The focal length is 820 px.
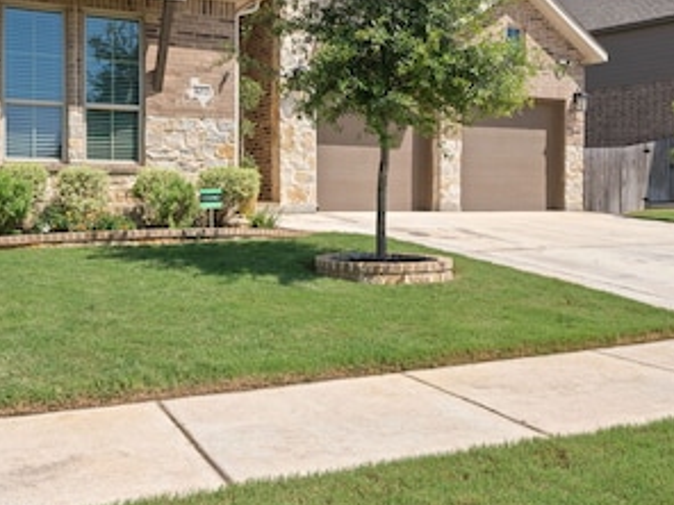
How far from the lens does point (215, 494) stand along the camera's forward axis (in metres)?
3.41

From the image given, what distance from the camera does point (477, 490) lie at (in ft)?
11.3

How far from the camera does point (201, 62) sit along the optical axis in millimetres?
12138

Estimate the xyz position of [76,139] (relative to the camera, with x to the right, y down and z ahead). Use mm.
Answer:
(-3633, -1573, 11288)

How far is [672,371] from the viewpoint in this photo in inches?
225

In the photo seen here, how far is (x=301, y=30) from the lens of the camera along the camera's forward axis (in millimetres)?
8690

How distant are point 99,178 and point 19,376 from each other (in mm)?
6251

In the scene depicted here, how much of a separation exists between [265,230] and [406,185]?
290 inches

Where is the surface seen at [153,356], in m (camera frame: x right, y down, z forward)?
(-1.22, 0.68, 5.49)

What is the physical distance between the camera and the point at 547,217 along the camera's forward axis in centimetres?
1796

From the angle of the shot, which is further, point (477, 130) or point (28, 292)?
point (477, 130)

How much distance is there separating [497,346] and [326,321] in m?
1.35

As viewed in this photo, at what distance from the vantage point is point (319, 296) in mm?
7534

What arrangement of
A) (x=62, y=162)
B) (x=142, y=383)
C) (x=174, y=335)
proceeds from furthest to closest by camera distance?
(x=62, y=162) > (x=174, y=335) > (x=142, y=383)

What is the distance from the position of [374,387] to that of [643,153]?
19075 mm

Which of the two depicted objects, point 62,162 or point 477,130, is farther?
point 477,130

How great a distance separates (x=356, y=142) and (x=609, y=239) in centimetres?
612

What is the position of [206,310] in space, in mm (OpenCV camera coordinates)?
(-1085, 473, 6806)

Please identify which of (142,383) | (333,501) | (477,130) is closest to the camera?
(333,501)

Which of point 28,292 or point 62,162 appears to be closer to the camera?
point 28,292

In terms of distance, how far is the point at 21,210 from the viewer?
32.9 feet

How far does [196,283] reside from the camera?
25.7ft

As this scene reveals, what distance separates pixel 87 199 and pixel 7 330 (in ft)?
16.8
